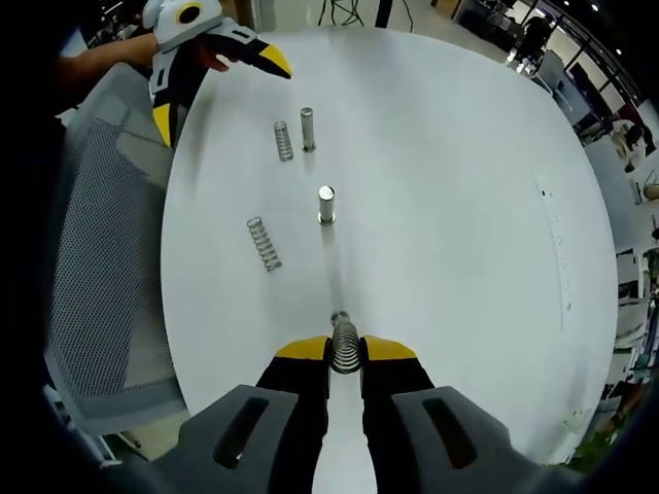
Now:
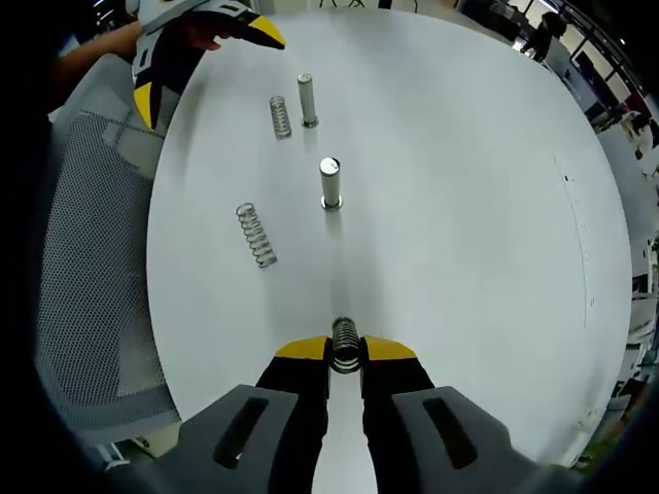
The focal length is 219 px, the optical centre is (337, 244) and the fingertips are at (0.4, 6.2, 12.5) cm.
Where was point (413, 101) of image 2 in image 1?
[401, 124]
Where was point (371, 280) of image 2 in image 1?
[361, 285]
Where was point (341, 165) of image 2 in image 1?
[335, 192]
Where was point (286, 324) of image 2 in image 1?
[288, 324]
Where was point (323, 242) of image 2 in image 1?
[320, 251]
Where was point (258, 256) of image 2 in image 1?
[266, 261]
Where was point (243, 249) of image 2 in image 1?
[252, 255]
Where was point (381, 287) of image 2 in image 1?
[368, 291]
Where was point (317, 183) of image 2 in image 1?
[315, 204]
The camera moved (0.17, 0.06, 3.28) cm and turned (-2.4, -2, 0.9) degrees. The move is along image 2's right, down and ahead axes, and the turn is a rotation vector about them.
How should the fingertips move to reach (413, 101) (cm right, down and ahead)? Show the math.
In image 1: (401, 124)
Lens distortion: too large to triangulate
Depth by eye ≈ 19.8 cm
Right of the camera ≈ 8.6 cm
Down from the camera ≈ -16.1 cm
From the fingertips = (right, down, depth) − fingertips = (8.6, -16.1, 19.8) − (0.4, 6.2, 12.5) = (8.2, -22.3, 7.3) cm
Between the fingers? no
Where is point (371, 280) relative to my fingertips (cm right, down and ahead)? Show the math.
In image 1: (361, 285)
Lens distortion: small
Corrected for the turn = (361, 285) rotated by (2.4, 2, -0.9) degrees = (369, 275)
Parallax in y = 275 − 280 = -5 px, too small to triangulate
Depth by eye ≈ 15.8 cm
Right of the camera = (x − centre x) × depth ÷ focal length = (371 − 337) × 15.8 ÷ 219 = 2.5 cm
Down from the camera = (y − centre y) × depth ÷ focal length = (280 − 244) × 15.8 ÷ 219 = 2.6 cm
From the fingertips = (right, down, depth) − fingertips = (2.5, 2.6, 15.8) − (0.4, 6.2, 12.5) = (2.1, -3.6, 3.3) cm
Between the fingers? no
